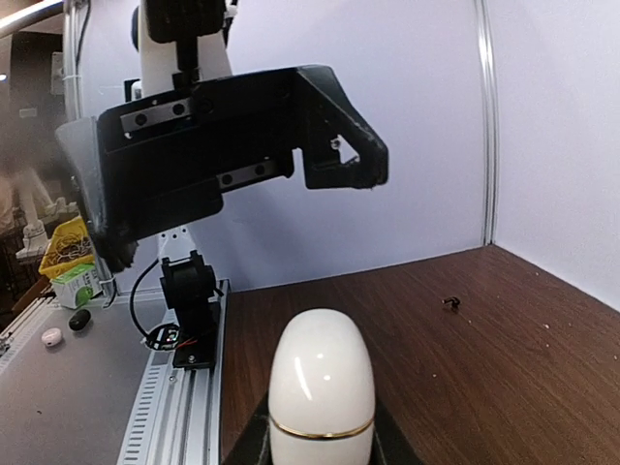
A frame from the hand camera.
What's the camera's distance to the spot at pixel (x=96, y=97) in inches?
Answer:
approx. 22 inches
Say the depth of the charging case near (x=320, y=378). Give it in inches.
Answer:
approx. 3 inches
Can you measure the charging case near (x=320, y=378) to the spot at pixel (x=205, y=366) in inches?
Answer:
approx. 18 inches
depth from camera for the spot at pixel (x=428, y=210)
Give it in inches.
Answer:
approx. 32 inches
The spot at pixel (x=284, y=357) or the spot at pixel (x=524, y=338), farther from camera?
Answer:
the spot at pixel (x=524, y=338)
What distance is the spot at pixel (x=452, y=367) from the camera at in inches?
Answer:
approx. 16 inches
